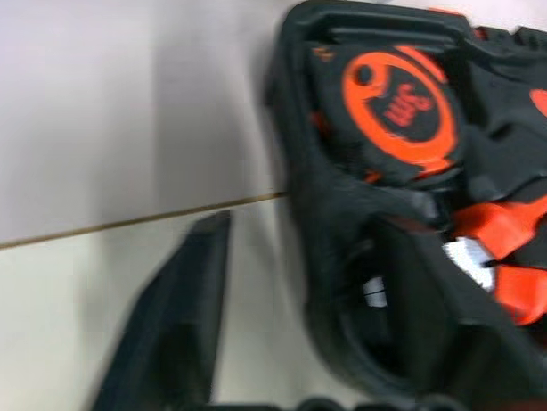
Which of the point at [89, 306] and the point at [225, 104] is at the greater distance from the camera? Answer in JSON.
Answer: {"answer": "point at [225, 104]"}
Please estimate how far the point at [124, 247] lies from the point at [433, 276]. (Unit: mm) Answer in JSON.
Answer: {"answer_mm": 81}
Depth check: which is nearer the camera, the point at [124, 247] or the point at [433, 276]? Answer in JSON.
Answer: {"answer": "point at [433, 276]"}
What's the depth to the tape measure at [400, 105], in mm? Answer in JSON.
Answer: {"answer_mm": 119}
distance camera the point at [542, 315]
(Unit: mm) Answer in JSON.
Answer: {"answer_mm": 111}
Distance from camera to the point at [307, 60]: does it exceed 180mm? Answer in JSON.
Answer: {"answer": false}
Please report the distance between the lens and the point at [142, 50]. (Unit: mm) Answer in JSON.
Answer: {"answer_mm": 118}
